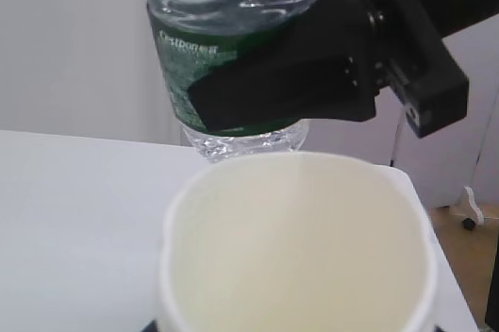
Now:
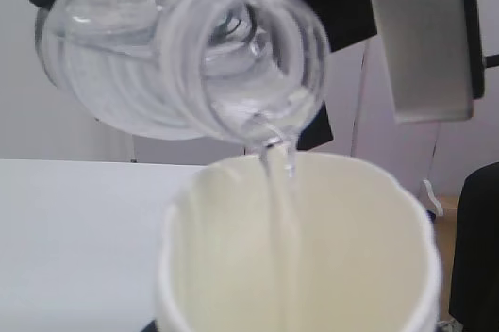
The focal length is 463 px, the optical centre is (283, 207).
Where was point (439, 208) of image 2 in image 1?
[479, 217]
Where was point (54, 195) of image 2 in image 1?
[119, 174]
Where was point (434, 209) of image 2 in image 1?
[474, 218]
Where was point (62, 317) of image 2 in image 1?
[130, 282]
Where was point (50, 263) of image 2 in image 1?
[118, 234]
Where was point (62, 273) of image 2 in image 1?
[129, 244]
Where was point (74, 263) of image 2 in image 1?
[140, 236]
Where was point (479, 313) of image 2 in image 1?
out of view
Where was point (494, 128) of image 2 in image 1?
out of view
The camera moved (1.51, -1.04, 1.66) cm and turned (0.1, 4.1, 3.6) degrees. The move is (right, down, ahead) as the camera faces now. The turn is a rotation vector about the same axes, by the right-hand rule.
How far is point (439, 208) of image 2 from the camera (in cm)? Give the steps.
In image 1: (479, 217)
Lens distortion: small
Without the rotation = (479, 217) rotated by (-0.1, -4.1, -3.6) degrees = (441, 207)
Disparity in x = 441 − 439 = 2 px, too small to triangulate
Estimated depth ≈ 201.4 cm
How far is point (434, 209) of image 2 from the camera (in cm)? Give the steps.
In image 1: (474, 218)
Lens distortion: small
Without the rotation = (474, 218) rotated by (-0.1, -4.1, -3.6) degrees = (437, 208)
Disparity in x = 437 − 434 = 3 px, too small to triangulate
Estimated depth ≈ 202.1 cm
